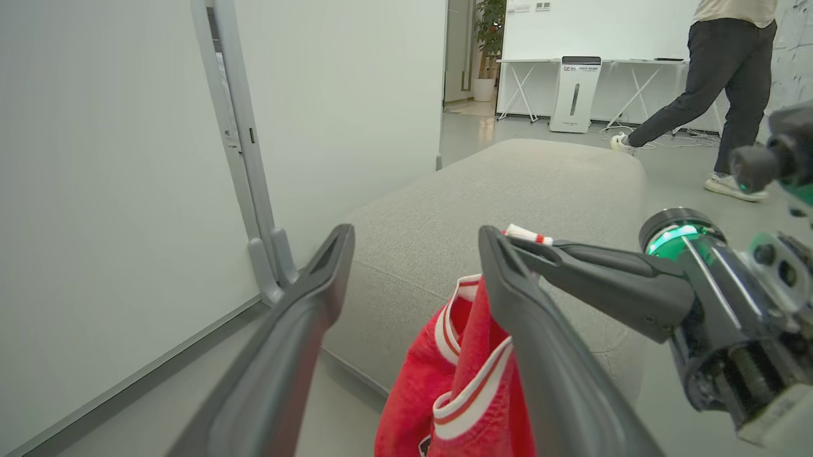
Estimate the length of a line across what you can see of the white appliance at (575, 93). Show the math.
Real span ≈ 34.5 cm
Edge pixels: (556, 90), (593, 97)
Span in the image = √((593 - 556)² + (97 - 90)²) = 38 px
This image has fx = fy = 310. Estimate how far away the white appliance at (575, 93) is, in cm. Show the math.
Distance from the camera = focal length × real span / span in the image = 310 × 34.5 / 38 = 281.4 cm
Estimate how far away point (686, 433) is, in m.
0.550
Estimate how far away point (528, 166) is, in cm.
84.3
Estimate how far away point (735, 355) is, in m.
0.099
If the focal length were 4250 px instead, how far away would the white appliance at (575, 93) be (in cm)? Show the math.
Distance from the camera = focal length × real span / span in the image = 4250 × 34.5 / 38 = 3858.6 cm
